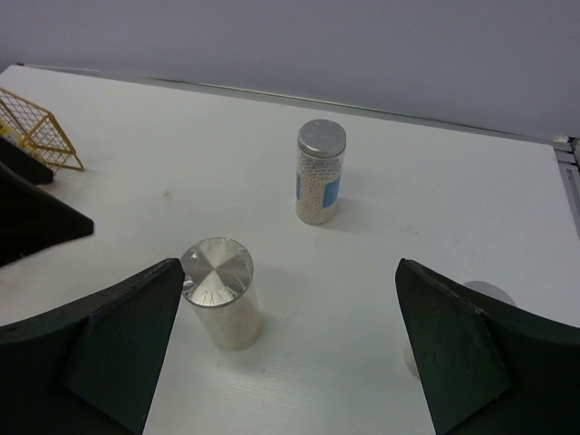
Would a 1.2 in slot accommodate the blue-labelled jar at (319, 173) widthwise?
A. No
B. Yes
A
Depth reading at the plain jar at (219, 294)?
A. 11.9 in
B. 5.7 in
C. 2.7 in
A
